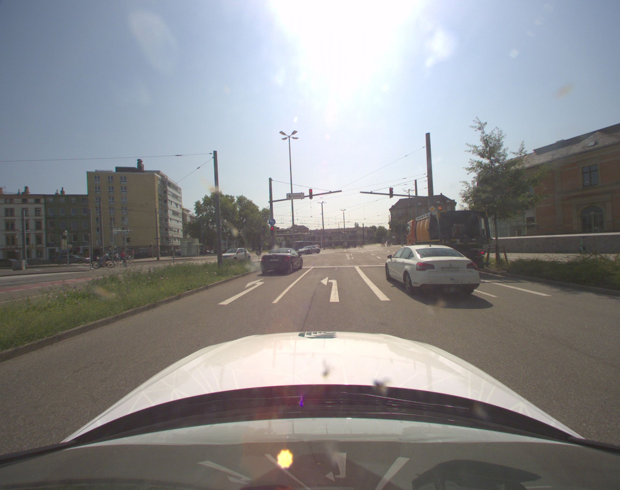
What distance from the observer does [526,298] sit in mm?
6024

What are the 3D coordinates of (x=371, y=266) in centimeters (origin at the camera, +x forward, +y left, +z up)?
(1554, -383, -154)

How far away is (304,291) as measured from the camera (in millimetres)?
7565

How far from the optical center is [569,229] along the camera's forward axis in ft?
95.7

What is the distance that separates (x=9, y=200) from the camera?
56583mm

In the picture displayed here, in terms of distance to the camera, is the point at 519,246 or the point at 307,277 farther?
the point at 519,246

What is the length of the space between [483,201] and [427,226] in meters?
3.03

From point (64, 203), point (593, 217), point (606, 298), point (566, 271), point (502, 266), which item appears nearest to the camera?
point (606, 298)

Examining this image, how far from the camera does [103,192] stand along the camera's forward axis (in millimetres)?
60487

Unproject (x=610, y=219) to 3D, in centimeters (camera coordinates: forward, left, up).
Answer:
(2607, -3332, 265)

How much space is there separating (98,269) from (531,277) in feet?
118

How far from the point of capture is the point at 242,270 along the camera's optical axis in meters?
12.2

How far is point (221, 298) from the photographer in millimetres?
6762

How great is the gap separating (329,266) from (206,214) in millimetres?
67440

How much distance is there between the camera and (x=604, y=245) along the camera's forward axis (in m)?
15.4

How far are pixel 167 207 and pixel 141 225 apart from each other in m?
8.57

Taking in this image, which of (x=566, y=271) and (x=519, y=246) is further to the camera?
(x=519, y=246)

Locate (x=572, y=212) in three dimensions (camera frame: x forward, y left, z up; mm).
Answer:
(28879, -32118, 3841)

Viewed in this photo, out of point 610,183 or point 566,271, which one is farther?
point 610,183

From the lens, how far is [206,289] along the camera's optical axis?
8198 mm

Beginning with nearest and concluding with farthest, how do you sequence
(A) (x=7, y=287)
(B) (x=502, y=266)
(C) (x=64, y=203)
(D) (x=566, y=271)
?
(D) (x=566, y=271), (B) (x=502, y=266), (A) (x=7, y=287), (C) (x=64, y=203)

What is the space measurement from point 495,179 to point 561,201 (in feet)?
97.1

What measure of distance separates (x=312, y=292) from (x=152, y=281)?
572 cm
